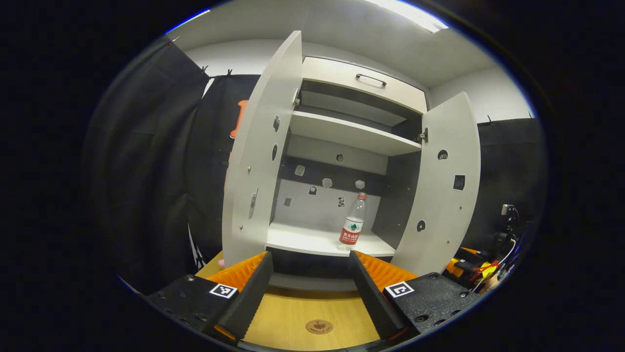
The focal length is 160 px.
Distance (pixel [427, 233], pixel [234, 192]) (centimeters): 48.9
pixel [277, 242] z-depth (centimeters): 44.5
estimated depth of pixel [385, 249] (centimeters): 48.5
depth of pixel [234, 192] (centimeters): 17.3
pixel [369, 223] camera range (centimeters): 71.6
